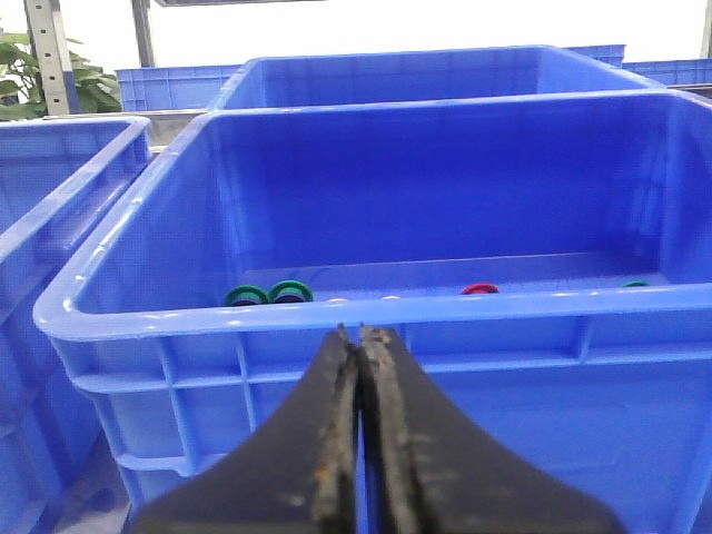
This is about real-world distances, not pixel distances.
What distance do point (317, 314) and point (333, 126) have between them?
0.307m

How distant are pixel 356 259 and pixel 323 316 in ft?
1.122

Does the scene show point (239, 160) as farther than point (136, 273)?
Yes

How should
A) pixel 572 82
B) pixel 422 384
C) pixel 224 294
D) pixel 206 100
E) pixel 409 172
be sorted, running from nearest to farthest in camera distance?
pixel 422 384
pixel 224 294
pixel 409 172
pixel 572 82
pixel 206 100

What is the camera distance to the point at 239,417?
23.0 cm

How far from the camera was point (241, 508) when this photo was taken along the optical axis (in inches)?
2.22

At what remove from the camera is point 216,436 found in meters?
0.237

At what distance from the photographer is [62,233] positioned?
12.30 inches

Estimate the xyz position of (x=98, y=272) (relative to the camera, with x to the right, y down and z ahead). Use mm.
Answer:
(-115, 13, 245)

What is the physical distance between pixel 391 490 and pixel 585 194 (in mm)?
504

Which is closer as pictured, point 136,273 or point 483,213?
point 136,273

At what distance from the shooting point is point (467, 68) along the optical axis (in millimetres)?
790

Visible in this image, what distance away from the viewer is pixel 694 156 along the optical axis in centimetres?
45.4

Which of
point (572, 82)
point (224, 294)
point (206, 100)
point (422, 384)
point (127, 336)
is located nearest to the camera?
point (422, 384)

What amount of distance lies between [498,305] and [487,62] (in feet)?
2.163

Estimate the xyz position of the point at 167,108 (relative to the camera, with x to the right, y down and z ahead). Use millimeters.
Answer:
(-523, -369, 1513)

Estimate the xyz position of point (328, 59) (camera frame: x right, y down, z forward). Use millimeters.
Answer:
(-40, -260, 779)

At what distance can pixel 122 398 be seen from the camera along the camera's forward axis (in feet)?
0.733

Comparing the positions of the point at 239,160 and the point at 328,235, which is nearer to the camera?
the point at 239,160

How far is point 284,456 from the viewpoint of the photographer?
0.227ft

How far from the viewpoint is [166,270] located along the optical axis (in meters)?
0.333

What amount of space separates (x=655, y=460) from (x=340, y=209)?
1.102 feet

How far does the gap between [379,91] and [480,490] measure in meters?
0.778
